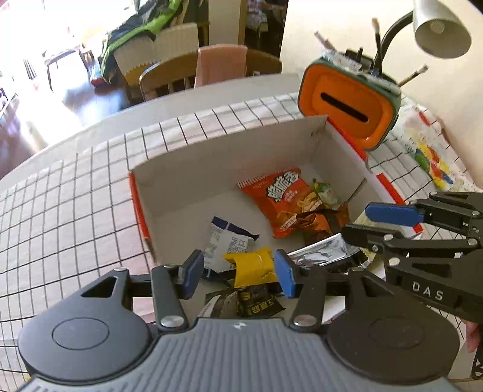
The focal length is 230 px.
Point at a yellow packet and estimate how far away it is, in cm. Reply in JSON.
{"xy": [254, 268], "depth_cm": 22.3}
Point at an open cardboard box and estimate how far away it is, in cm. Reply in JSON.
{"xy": [226, 169], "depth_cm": 29.7}
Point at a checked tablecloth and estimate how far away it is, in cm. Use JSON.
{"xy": [75, 211], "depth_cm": 30.8}
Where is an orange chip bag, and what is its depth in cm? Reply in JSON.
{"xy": [284, 199], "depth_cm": 30.2}
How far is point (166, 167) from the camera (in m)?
0.25
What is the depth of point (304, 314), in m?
0.06
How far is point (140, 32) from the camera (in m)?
1.16
